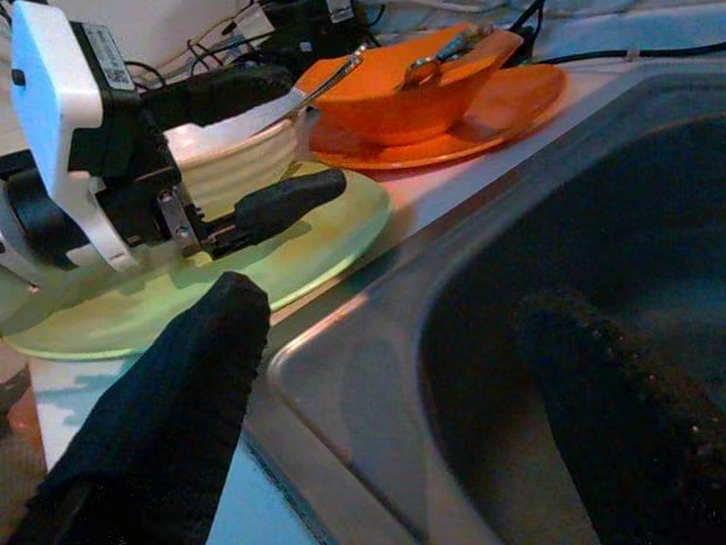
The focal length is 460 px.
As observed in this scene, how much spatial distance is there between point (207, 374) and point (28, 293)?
20.3 centimetres

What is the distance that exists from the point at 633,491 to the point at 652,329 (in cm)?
35.1

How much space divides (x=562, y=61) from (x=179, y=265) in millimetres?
407

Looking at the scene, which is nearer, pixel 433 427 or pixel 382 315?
pixel 433 427

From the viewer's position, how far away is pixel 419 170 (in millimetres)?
329

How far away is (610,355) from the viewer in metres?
0.07

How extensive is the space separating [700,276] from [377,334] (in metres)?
0.29

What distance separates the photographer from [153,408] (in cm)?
6.1

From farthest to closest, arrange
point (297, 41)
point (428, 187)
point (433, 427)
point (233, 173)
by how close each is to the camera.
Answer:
point (297, 41) → point (428, 187) → point (233, 173) → point (433, 427)

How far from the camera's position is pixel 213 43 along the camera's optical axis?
2.444ft

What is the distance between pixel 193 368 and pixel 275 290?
15.3 cm

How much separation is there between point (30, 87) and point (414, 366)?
16.7cm

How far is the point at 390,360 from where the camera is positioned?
7.17 inches

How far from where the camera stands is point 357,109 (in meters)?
0.32

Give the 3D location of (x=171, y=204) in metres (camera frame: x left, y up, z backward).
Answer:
(0.083, 0.028, -0.198)

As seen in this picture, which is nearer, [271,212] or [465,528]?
[465,528]

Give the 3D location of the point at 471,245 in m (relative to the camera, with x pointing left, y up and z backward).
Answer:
(-0.058, 0.012, -0.243)

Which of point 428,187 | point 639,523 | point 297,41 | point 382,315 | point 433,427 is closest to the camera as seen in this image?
point 639,523

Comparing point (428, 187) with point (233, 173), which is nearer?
point (233, 173)

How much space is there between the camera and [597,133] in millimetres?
316

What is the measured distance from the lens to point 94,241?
187 mm

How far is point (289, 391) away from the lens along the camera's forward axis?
0.18 m

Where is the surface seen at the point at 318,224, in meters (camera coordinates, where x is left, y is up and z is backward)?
(0.025, 0.026, -0.266)
